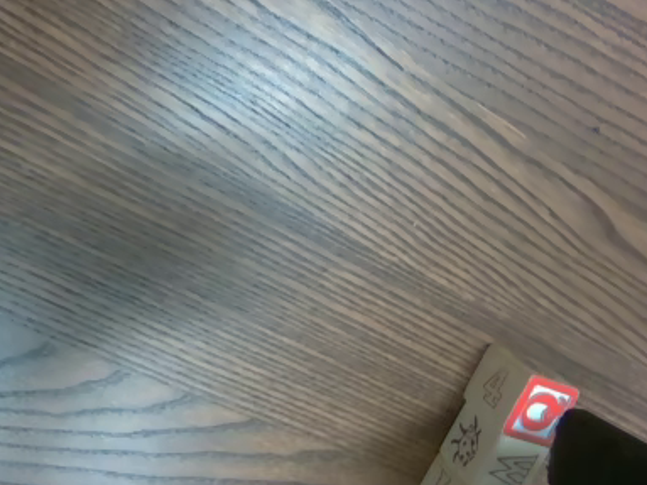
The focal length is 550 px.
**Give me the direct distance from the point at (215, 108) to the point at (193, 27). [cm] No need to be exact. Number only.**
3

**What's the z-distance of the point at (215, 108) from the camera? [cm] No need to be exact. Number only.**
20

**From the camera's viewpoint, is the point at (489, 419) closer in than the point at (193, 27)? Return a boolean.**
False

